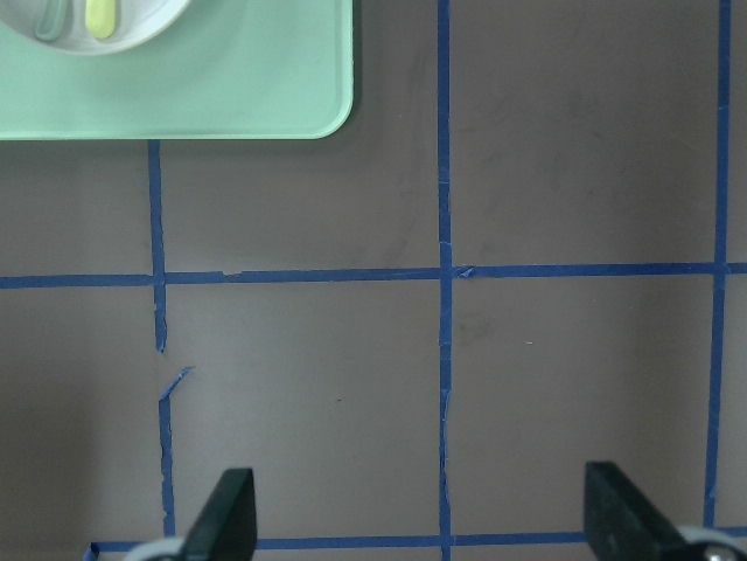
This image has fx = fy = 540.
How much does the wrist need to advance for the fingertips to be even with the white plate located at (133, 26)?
Close to 11.8 in.
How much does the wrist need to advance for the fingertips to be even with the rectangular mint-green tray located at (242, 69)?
Close to 11.9 in.
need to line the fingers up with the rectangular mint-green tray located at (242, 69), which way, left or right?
It's left for the rectangular mint-green tray located at (242, 69).
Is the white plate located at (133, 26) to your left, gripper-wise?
yes
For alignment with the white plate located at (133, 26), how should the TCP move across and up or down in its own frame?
In the gripper's frame, pointing the fingers straight at the white plate located at (133, 26) calls for a shift of 8.3 in to the left and 9.2 in up.
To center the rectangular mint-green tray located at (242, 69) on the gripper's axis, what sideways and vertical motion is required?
The sideways and vertical offset from the gripper's axis to the rectangular mint-green tray located at (242, 69) is 4.9 in to the left and 7.9 in up.
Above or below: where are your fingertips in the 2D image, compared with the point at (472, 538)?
The fingertips appear above the point at (472, 538) in the 2D image.
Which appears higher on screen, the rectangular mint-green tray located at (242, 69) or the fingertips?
The rectangular mint-green tray located at (242, 69) is higher in the image.
